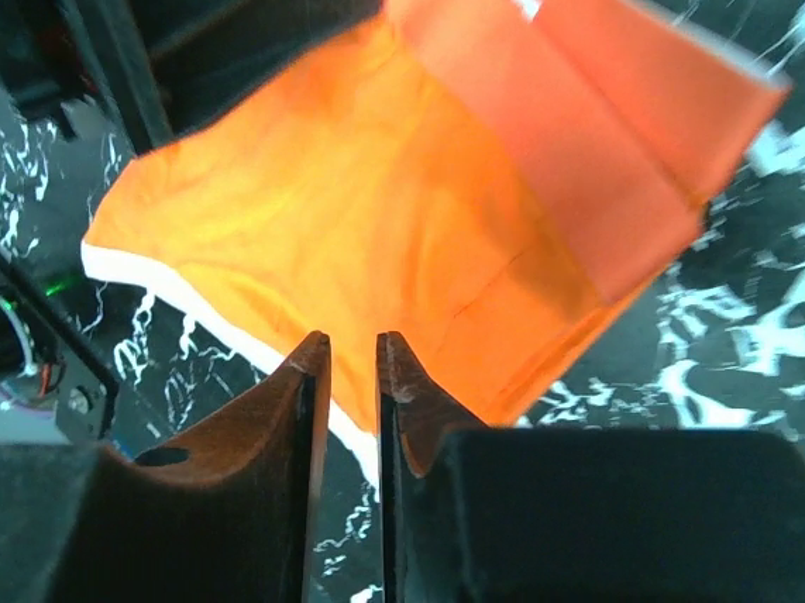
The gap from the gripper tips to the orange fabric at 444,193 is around 7 centimeters.
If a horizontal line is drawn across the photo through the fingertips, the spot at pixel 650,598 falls below it.
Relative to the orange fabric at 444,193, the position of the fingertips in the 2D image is lower.
